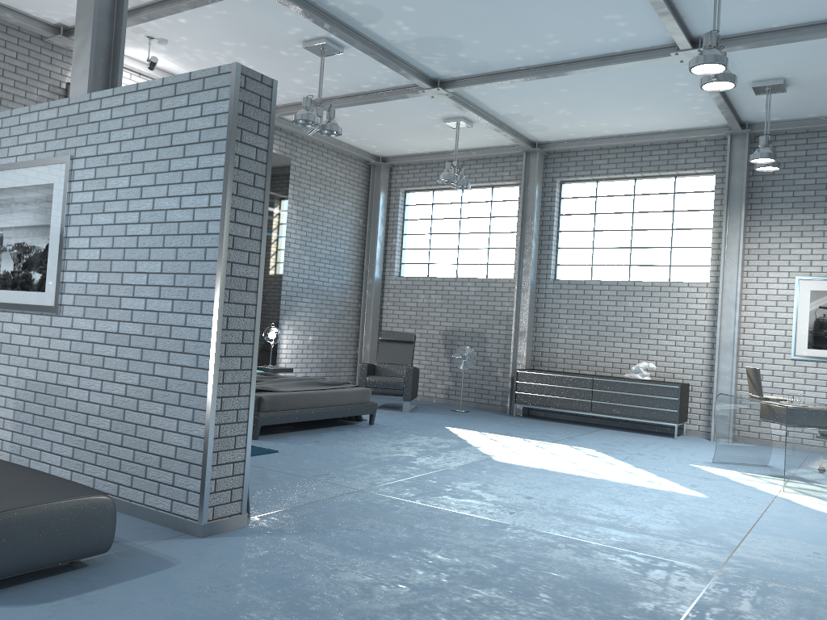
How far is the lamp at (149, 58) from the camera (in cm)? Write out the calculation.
Edge pixels: (152, 36), (152, 71)
Actual span ≈ 35.9 cm
Apparent span = 71 - 36 = 35 px
Focal length ≈ 720 px
Depth = focal length * actual span / apparent span = 720 * 35.9 / 35 = 738.5 cm
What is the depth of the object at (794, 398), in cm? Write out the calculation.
Edge pixels: (781, 398), (811, 402)
Actual span ≈ 26.3 cm
Apparent span = sqrt((811 - 781)^2 + (402 - 398)^2) = 30 px
Depth = focal length * actual span / apparent span = 720 * 26.3 / 30 = 631.2 cm
